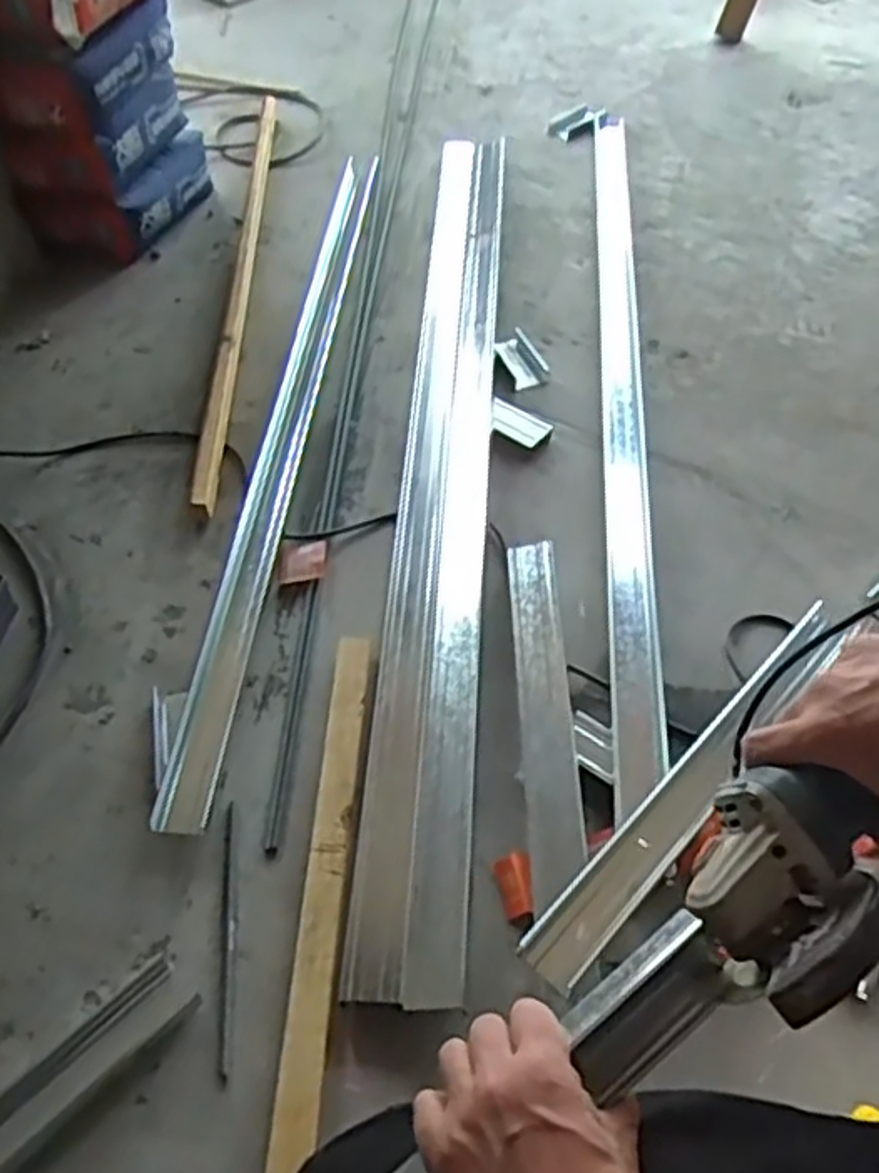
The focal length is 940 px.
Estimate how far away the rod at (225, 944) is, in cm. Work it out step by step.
Opposite edges: (231, 802), (225, 1086)
Real size ≈ 23.5 cm
Apparent size = √((231 − 225)² + (1086 − 802)²) = 284 px
Distance = focal length × real size ÷ apparent size = 940 × 23.5 ÷ 284 = 77.8 cm
